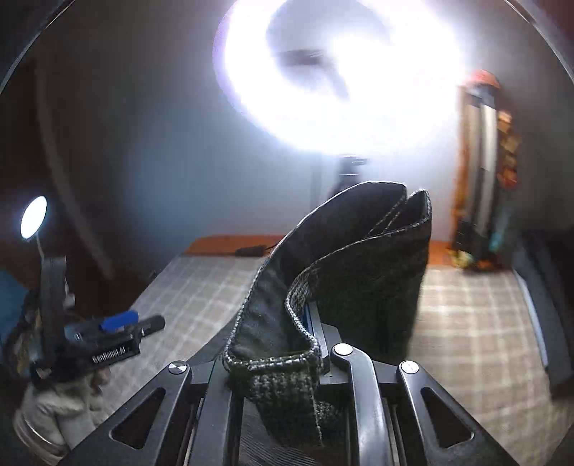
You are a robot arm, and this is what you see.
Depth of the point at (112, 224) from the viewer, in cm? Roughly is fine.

83 cm

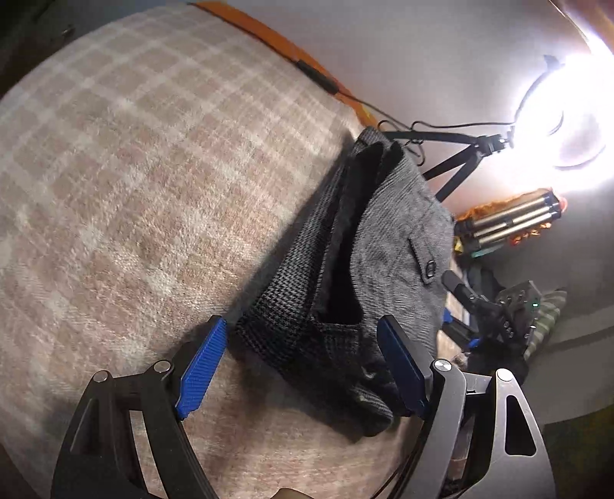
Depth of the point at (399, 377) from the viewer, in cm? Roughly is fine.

8 cm

